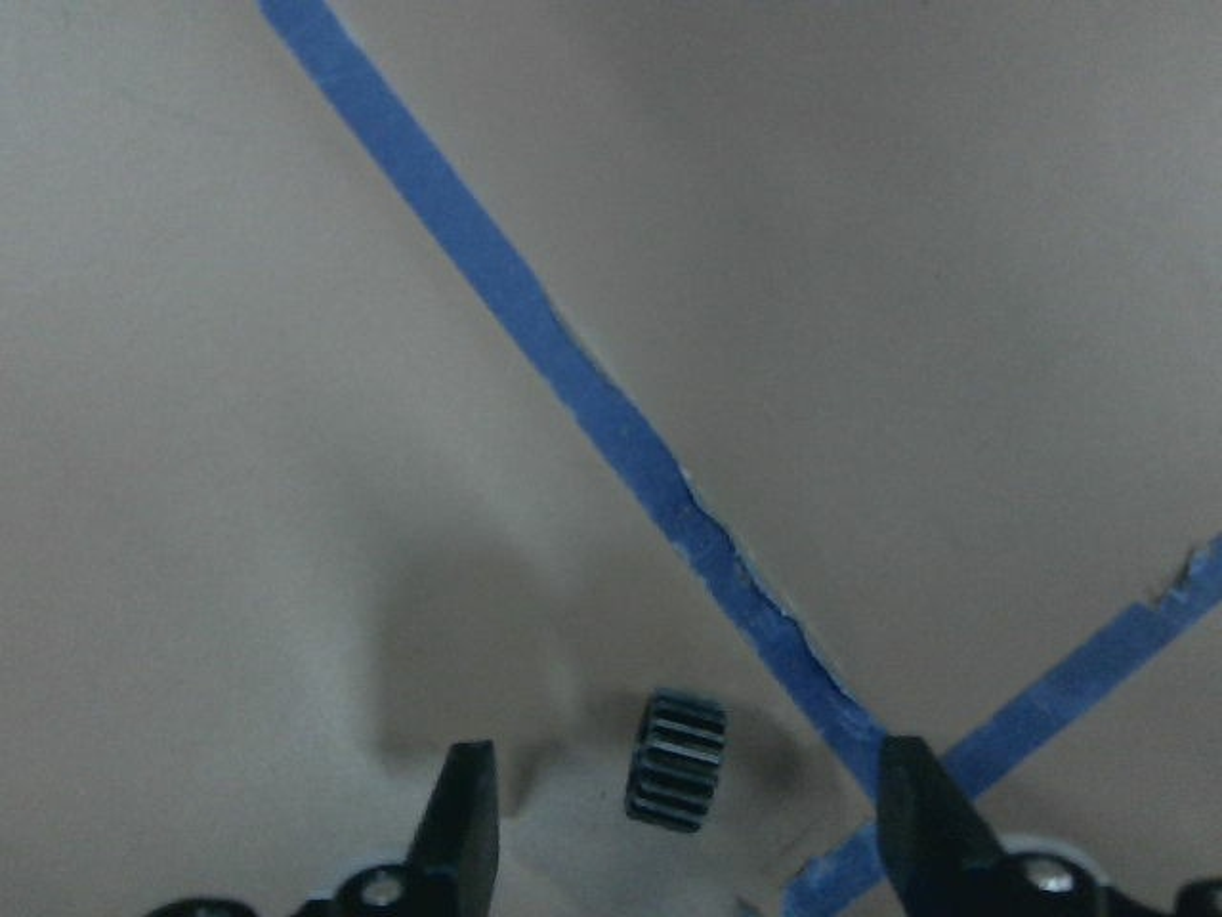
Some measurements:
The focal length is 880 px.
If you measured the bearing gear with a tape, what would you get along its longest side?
2.2 centimetres
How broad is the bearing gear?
1.5 centimetres
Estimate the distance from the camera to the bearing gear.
14.8 centimetres
